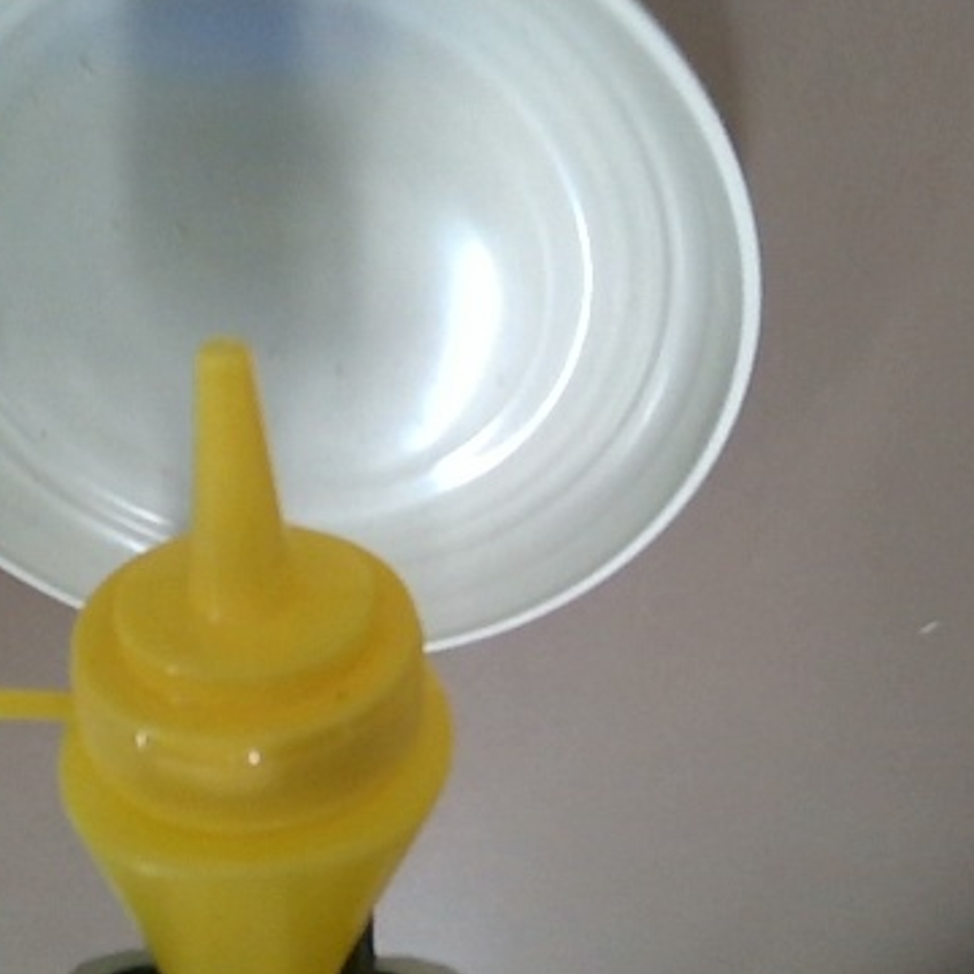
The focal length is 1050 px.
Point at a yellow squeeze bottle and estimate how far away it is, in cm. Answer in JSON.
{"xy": [258, 739], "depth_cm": 10.4}
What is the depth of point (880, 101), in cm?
20.0
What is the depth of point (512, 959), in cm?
53.1
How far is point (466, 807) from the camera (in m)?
0.414
